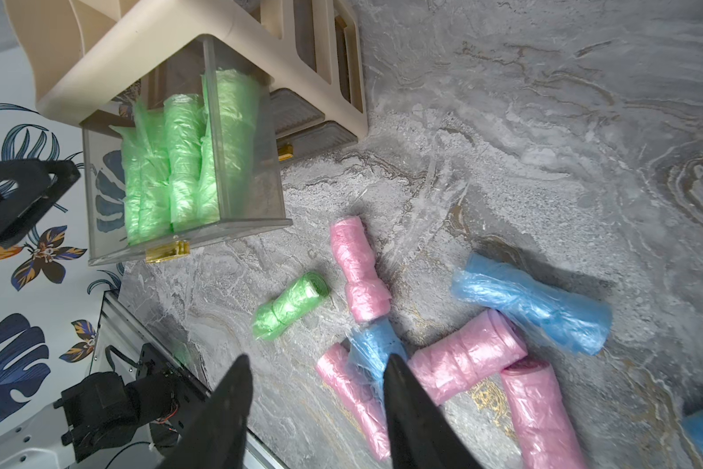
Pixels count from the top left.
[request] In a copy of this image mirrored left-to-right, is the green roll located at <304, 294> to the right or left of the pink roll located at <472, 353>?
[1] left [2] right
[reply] [2]
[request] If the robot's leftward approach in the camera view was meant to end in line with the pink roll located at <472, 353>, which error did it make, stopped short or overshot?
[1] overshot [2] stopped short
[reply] [1]
